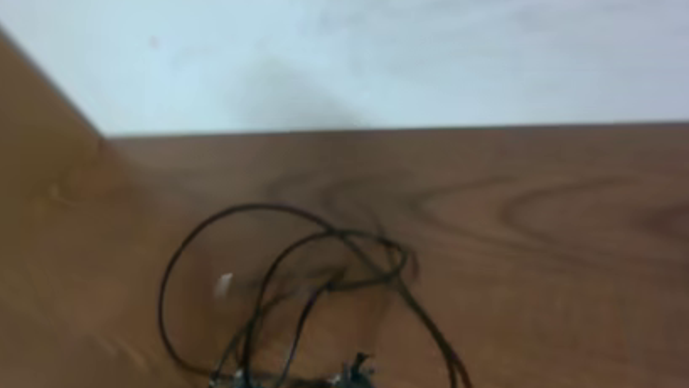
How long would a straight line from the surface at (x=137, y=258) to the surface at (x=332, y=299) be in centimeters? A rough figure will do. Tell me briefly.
About 32 cm, straight-line.

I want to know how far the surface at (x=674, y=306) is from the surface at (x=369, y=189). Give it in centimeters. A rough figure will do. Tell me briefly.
Somewhere around 29 cm.

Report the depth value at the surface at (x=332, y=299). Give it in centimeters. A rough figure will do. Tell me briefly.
Somewhere near 50 cm.

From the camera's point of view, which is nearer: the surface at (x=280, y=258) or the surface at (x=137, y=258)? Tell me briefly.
I'd say the surface at (x=280, y=258).

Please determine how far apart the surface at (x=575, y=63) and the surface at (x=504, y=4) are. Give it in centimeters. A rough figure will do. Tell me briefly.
I get 8 cm.

